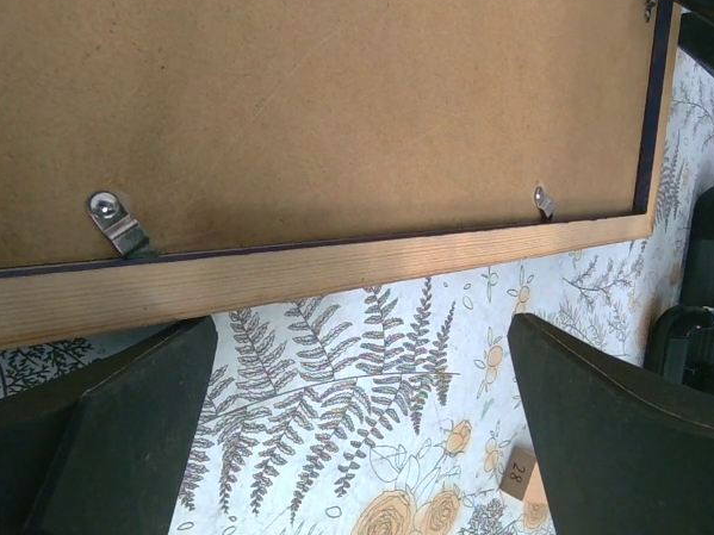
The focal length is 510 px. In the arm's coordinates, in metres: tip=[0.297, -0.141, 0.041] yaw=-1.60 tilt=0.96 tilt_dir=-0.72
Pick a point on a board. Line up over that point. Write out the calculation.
Board: at (324, 114)
Where the gripper would land: (298, 297)
Gap right in the image ≈ 0.005 m
Gap up in the image ≈ 0.059 m
Image right, in the arm's axes = (cos(yaw), sin(yaw)) = (cos(-1.60), sin(-1.60)) = (-0.029, -1.000)
Image up, in the arm's axes = (-sin(yaw), cos(yaw)) = (1.000, -0.029)
Move = gap right · image right + gap up · image up = 0.005 · (-0.029, -1.000) + 0.059 · (1.000, -0.029) = (0.059, -0.007) m
Goal = tip + move = (0.297, -0.141) + (0.059, -0.007) = (0.356, -0.148) m
Length of the move = √(0.059² + (-0.007)²) = 0.059 m
Lined up to begin with (within 0.02 m)? 0.059 ≥ 0.02, so no
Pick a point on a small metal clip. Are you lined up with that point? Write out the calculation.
Small metal clip: at (113, 219)
Where the gripper would land: (298, 297)
Gap right in the image ≈ -0.057 m
Gap up in the image ≈ 0.030 m
Image right, in the arm's axes = (cos(yaw), sin(yaw)) = (cos(-1.60), sin(-1.60)) = (-0.029, -1.000)
Image up, in the arm's axes = (-sin(yaw), cos(yaw)) = (1.000, -0.029)
Move = gap right · image right + gap up · image up = -0.057 · (-0.029, -1.000) + 0.030 · (1.000, -0.029) = (0.032, 0.056) m
Goal = tip + move = (0.297, -0.141) + (0.032, 0.056) = (0.329, -0.085) m
Length of the move = √(0.032² + 0.056²) = 0.064 m
Lined up (within 0.02 m)? 0.064 ≥ 0.02, so no
